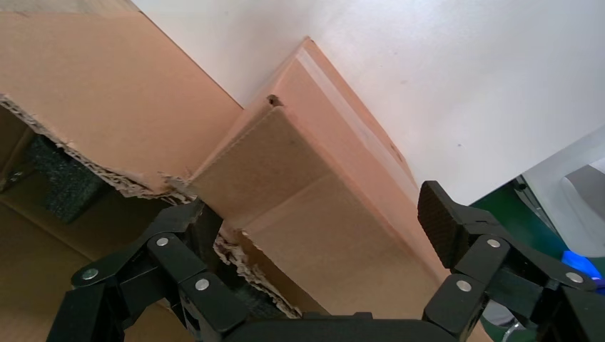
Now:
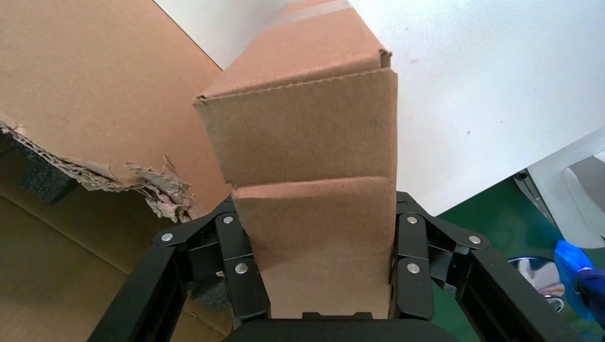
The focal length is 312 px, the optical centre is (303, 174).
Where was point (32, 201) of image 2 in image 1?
[51, 221]
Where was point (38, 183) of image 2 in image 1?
[58, 204]
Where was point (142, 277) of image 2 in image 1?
on the gripper
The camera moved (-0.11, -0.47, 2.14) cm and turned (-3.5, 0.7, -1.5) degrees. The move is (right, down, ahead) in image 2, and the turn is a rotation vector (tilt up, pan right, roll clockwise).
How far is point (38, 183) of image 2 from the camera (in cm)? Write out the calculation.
In image 1: (58, 204)
Lens distortion: small
With the camera's turn undone = (58, 204) rotated by (3.5, -0.7, 1.5) degrees = (52, 179)
Shift in x = 52 - 38 = 14 px
Pixels from centre = 52 - 303 = -251 px
Depth = (focal length · move right - pixels from centre · move ahead) / shift = (312 · (-0.11) - (-251) · 2.14) / 14 = (-34.32 - (-537.14)) / 14 = 502.82 / 14 = 35.9 cm
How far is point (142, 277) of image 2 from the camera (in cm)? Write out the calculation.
In image 1: it moves with the camera, so can't triangulate
Depth by eye ≈ 9.5 cm
